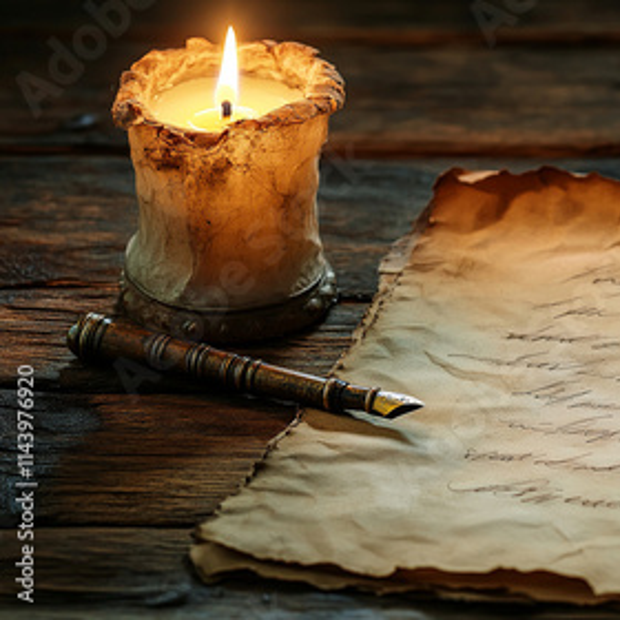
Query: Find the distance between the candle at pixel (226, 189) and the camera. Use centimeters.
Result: 73.4 centimeters
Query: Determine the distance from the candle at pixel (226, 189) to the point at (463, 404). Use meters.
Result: 0.122 meters
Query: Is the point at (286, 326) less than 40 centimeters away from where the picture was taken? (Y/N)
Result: N
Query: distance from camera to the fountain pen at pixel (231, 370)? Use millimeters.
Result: 723 millimeters
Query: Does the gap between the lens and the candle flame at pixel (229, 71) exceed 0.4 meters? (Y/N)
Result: Y
